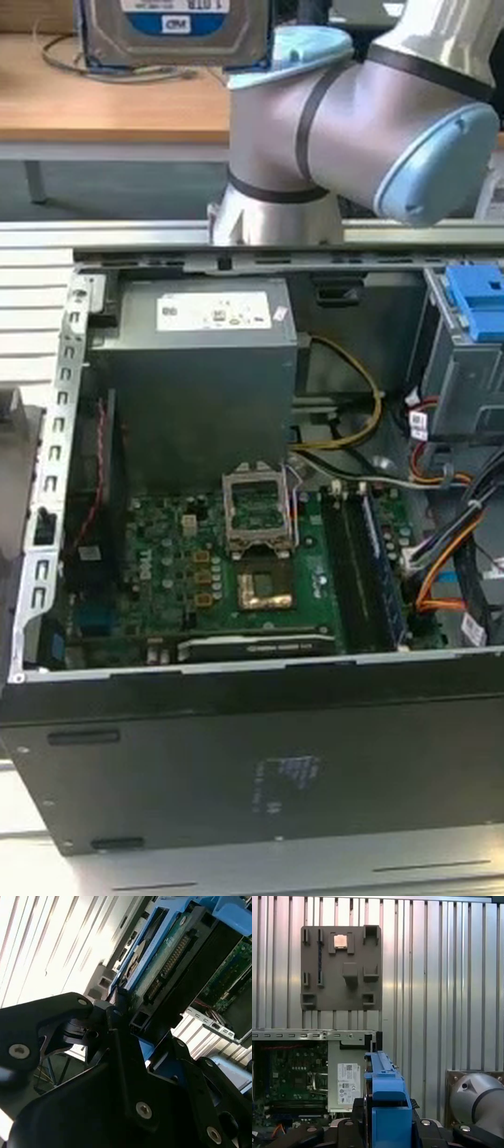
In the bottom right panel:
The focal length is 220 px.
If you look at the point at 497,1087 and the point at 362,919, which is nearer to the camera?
the point at 497,1087

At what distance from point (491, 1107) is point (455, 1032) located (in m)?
0.206

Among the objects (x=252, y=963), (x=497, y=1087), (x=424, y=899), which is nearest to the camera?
(x=497, y=1087)

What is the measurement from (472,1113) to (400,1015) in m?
0.284

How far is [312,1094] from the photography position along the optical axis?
0.542 metres

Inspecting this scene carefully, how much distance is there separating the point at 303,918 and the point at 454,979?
16.94 inches

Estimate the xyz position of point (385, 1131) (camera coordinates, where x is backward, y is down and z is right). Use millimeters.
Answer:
(-117, 60, 4)

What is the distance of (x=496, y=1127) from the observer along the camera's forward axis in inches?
16.39

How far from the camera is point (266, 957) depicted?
55.5cm

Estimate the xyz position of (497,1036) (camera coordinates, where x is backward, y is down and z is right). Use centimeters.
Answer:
(-59.7, 3.9, 32.3)

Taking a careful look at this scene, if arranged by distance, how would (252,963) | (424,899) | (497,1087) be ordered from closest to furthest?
(497,1087) → (252,963) → (424,899)

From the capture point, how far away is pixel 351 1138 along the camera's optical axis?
0.323 ft

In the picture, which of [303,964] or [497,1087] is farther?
[303,964]

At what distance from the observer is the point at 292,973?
1.836 feet

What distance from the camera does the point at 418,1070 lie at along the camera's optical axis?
1.909ft

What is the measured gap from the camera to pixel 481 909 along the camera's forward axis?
0.602 m

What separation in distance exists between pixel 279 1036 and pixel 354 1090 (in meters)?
0.172

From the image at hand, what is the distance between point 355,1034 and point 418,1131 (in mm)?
297

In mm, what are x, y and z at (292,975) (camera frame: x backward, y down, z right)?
(-559, -121, -221)

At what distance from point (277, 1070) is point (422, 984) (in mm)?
434

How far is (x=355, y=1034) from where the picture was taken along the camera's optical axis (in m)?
0.398

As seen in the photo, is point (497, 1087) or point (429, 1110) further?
point (429, 1110)

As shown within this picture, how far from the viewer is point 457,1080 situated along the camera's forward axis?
0.576m
